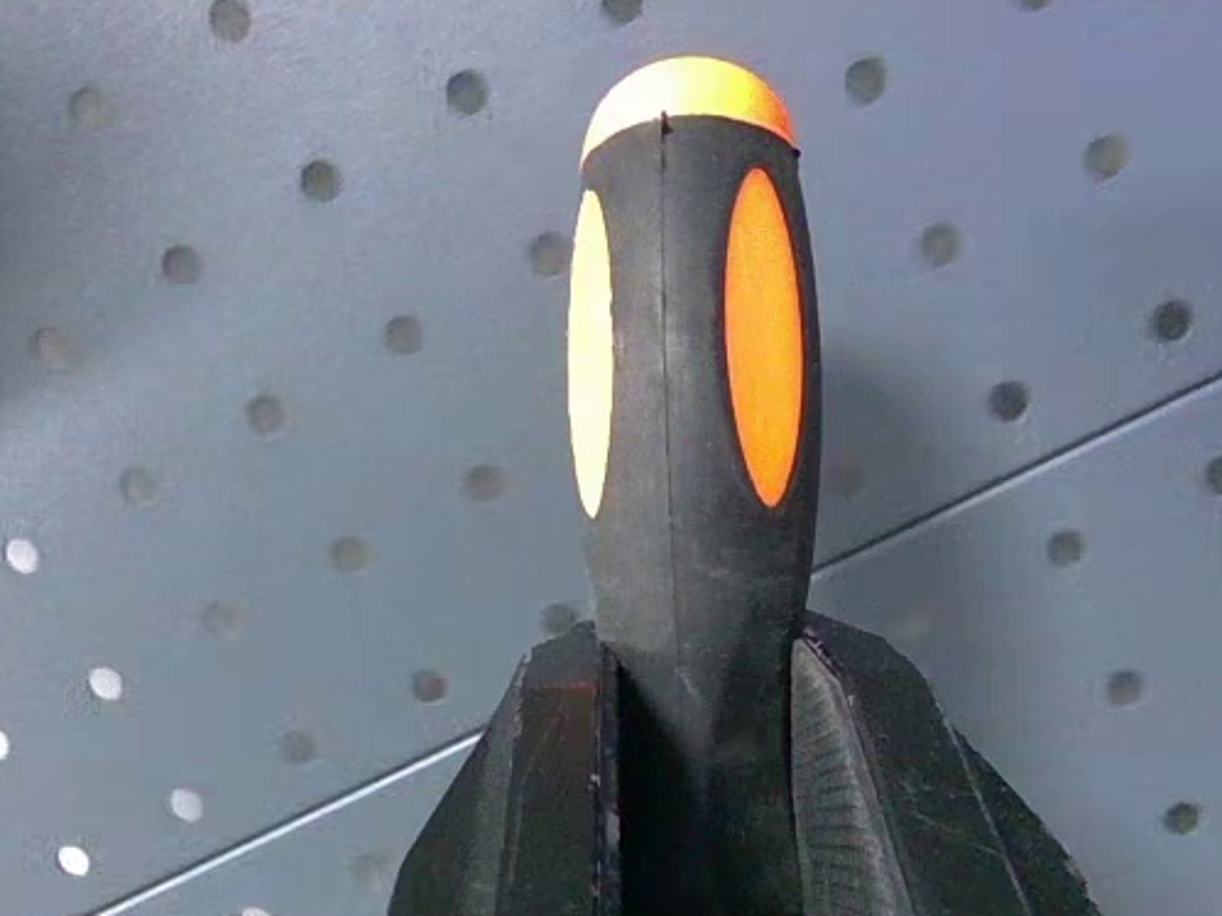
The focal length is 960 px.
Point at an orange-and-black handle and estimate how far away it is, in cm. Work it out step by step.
Position in the image: (689, 488)
Edges: (584, 510), (816, 510)
Span in pixels = 816 - 584 = 232 px
True span ≈ 2.1 cm
Distance = focal length × true span / span in pixels = 960 × 2.1 / 232 = 8.7 cm
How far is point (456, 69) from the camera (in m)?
0.145
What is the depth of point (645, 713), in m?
0.086
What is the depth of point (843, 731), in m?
0.074
